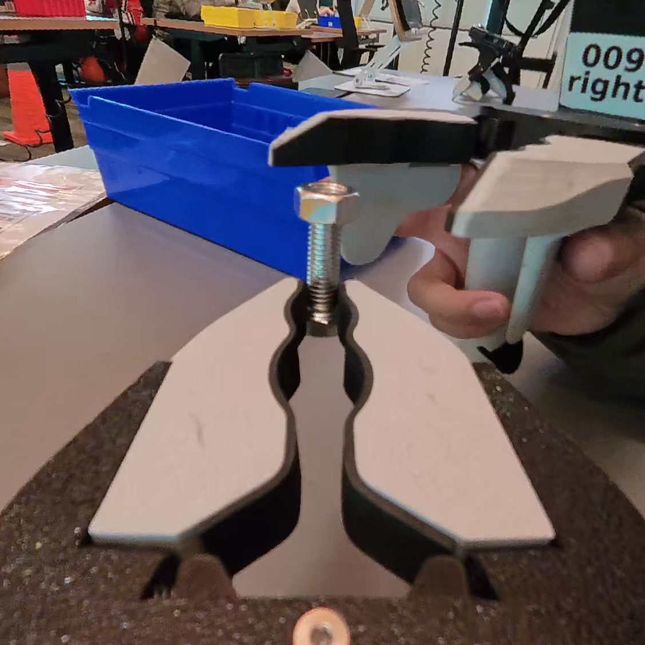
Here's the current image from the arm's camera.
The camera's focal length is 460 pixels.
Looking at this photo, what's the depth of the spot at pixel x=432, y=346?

0.098 meters

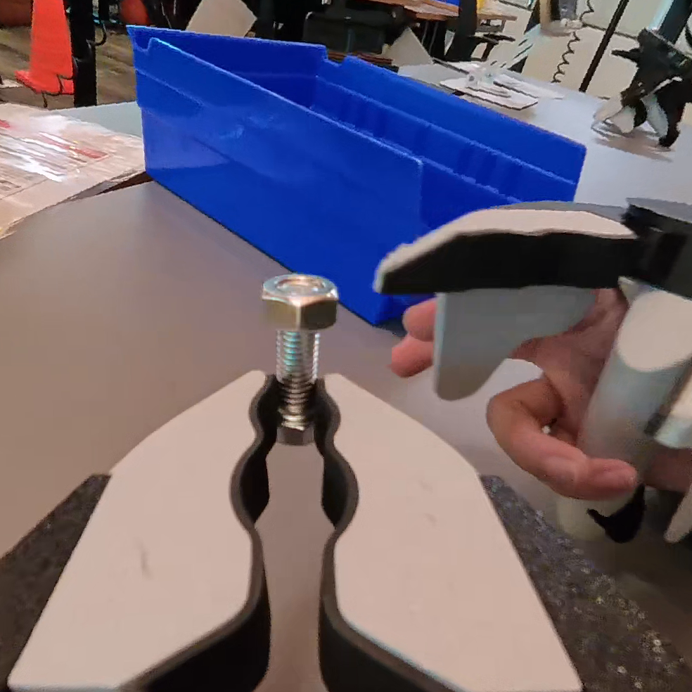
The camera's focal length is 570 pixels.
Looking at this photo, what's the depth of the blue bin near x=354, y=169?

0.336 meters

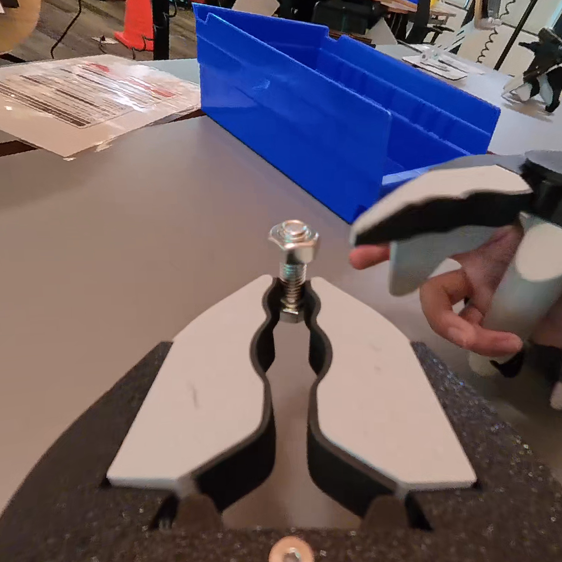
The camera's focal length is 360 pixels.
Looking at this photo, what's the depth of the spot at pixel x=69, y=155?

0.334 meters

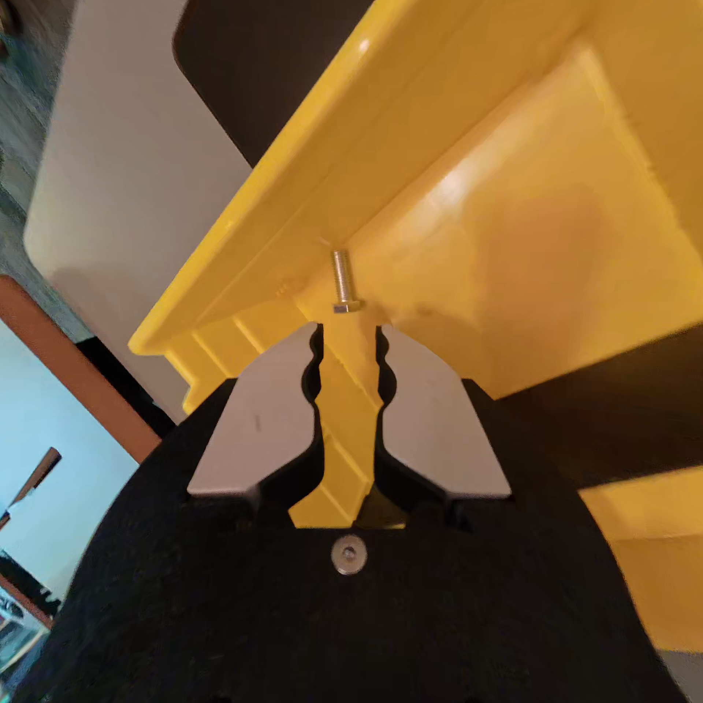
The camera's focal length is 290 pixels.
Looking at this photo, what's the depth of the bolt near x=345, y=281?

0.180 meters

